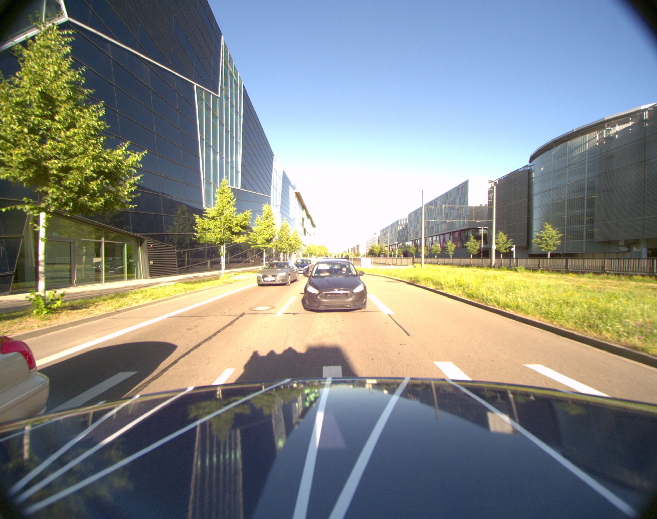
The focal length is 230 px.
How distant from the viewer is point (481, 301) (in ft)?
25.1

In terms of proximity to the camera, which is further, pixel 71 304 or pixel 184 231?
pixel 184 231

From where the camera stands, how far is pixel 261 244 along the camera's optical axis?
2463 centimetres

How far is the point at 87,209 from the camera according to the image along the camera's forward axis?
20.0ft

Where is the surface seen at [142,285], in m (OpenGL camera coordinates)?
(-10.34, -1.31, -12.72)

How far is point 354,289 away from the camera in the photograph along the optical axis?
656 centimetres

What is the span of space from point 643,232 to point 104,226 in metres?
61.6

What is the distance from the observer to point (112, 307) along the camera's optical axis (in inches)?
304

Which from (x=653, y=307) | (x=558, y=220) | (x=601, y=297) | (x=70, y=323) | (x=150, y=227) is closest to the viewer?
(x=70, y=323)

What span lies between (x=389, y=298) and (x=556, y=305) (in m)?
5.12

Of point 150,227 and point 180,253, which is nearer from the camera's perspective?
point 150,227

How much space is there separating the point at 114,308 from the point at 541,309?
12.8 metres

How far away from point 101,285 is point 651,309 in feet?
72.6

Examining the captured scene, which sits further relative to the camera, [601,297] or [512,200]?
[512,200]

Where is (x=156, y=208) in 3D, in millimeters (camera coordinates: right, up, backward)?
(-11685, 3617, -15558)

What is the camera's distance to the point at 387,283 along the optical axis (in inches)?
570

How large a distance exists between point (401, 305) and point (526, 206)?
68891 mm

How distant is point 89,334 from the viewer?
5.47 meters

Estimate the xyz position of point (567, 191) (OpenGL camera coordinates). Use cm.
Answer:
(4524, 1332, -4392)

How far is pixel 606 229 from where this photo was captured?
38275 millimetres

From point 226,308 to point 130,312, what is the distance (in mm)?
2796

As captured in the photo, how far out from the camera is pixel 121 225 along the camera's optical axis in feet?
42.4

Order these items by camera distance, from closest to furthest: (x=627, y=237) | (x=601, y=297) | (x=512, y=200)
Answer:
1. (x=601, y=297)
2. (x=627, y=237)
3. (x=512, y=200)
